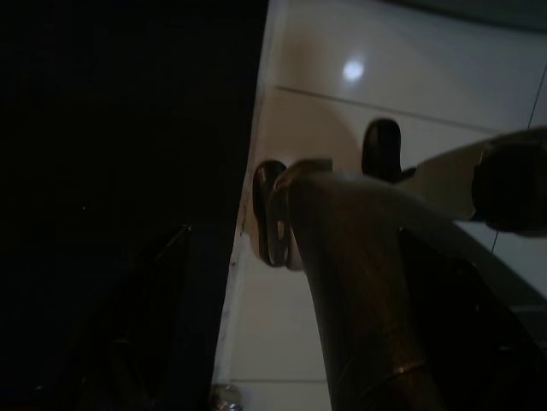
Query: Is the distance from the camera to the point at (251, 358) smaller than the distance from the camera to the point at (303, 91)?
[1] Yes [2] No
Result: 2
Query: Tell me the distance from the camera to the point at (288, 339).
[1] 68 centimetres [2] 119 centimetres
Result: 1
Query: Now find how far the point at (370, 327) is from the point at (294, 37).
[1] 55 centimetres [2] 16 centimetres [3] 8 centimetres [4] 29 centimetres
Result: 1
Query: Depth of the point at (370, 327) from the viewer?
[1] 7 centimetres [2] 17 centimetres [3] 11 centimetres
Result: 3
